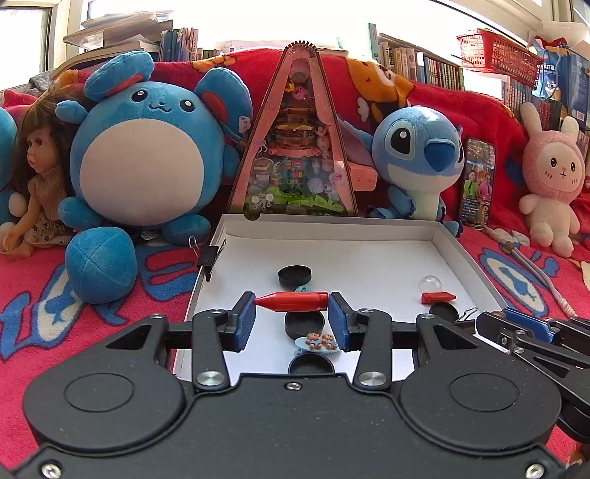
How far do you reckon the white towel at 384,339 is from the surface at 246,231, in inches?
White towel not found
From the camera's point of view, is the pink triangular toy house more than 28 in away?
No
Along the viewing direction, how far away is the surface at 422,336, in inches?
3.2 in
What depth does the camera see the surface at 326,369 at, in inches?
7.2 in
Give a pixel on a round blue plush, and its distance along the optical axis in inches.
148,155, 9.7 in
